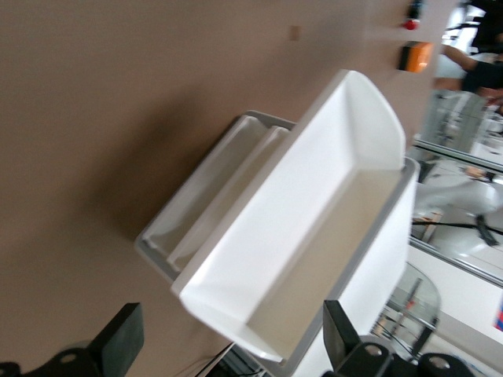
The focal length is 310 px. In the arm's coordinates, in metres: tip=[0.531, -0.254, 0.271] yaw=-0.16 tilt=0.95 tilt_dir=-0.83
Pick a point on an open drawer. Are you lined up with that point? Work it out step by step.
Open drawer: at (314, 235)
Going straight down, the gripper lands at: (49, 151)
Gap right in the picture ≈ 0.191 m
Gap up in the picture ≈ -0.120 m
Picture right, in the arm's axes = (cos(yaw), sin(yaw)) = (cos(-0.16), sin(-0.16)) = (0.987, -0.159)
Picture up, in the arm's axes = (-sin(yaw), cos(yaw)) = (0.159, 0.987)
Move = gap right × picture right + gap up × picture up = 0.191 × (0.987, -0.159) + (-0.120) × (0.159, 0.987) = (0.169, -0.149) m
Target = tip + move = (0.531, -0.254) + (0.169, -0.149) = (0.700, -0.403) m
Length of the move = √(0.169² + (-0.149)²) = 0.225 m
Lined up (within 0.02 m)? 0.225 ≥ 0.02, so no
